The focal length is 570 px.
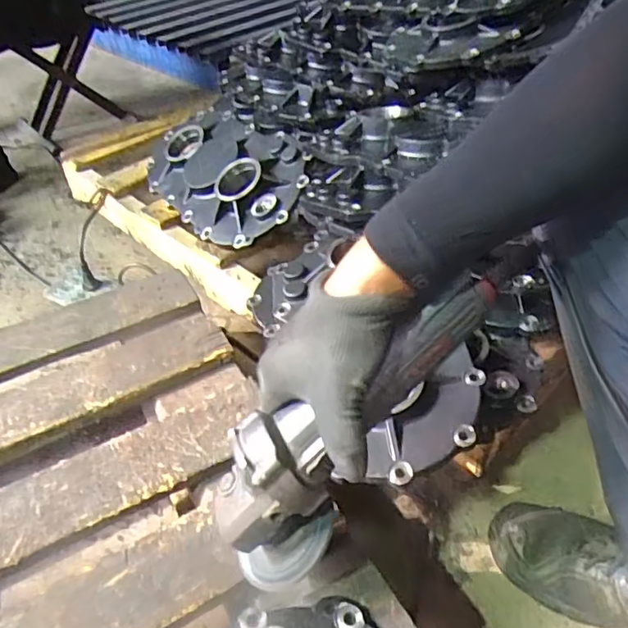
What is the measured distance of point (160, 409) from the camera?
2.158ft

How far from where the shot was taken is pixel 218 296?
97.0 centimetres

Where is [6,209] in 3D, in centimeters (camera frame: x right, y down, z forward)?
(-69.3, -23.5, 128.0)

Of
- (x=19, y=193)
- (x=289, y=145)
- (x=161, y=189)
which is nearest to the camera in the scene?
(x=289, y=145)

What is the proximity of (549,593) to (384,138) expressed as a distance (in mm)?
608

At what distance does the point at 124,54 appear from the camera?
1969 millimetres

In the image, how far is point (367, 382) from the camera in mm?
372

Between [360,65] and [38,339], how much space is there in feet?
2.165

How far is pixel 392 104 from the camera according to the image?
87.8cm

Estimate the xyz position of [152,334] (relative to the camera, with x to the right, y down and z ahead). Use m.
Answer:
(-0.212, 0.027, 0.744)

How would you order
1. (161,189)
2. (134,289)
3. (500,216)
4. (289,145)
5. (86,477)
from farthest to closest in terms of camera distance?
(161,189), (289,145), (134,289), (86,477), (500,216)

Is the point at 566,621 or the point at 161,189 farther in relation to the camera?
the point at 161,189

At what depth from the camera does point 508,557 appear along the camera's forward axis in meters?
0.599

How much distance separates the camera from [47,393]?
661mm

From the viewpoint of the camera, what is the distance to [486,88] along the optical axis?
2.687 feet

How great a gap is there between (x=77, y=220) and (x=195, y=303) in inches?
22.32

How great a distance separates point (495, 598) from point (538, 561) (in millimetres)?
64

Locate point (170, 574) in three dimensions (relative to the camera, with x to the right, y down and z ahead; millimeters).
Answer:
(-125, 228, 498)

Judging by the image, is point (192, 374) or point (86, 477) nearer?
point (86, 477)

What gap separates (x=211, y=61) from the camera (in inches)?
67.12

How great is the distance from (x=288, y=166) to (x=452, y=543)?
606mm

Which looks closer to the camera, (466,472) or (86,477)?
(86,477)
